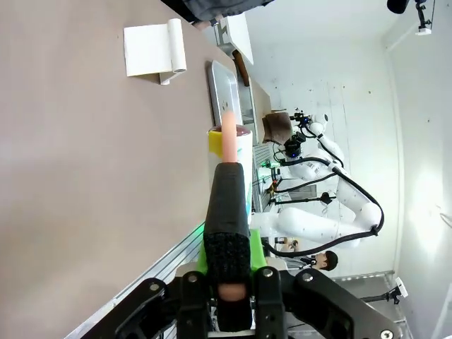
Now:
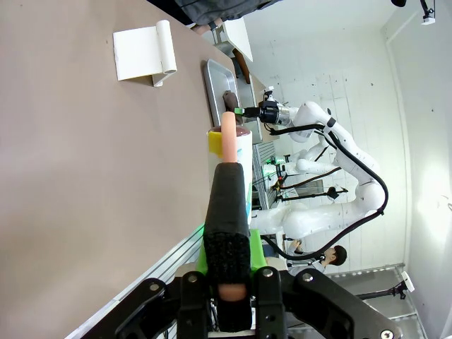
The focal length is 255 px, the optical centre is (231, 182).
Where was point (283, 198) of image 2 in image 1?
[276, 202]
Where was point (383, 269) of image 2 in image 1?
[373, 276]
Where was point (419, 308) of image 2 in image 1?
[407, 316]
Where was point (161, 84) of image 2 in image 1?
[168, 82]
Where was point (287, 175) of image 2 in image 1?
[281, 179]
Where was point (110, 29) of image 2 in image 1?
[121, 25]
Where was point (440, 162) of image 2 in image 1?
[434, 172]
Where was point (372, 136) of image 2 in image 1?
[367, 144]
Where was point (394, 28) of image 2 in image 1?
[394, 38]
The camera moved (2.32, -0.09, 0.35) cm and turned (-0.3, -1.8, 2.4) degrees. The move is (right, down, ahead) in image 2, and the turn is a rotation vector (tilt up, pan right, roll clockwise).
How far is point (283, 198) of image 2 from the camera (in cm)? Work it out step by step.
In image 1: (276, 202)
Lens distortion: small
With the camera's turn undone = (276, 202) rotated by (0.3, 1.8, -2.4) degrees = (285, 199)
Shift in x = 285 - 283 = 2 px, too small to triangulate
Estimated depth ≈ 292.2 cm
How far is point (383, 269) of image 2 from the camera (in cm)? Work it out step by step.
In image 1: (373, 276)
Lens distortion: too large to triangulate
Estimated depth ≈ 371.9 cm
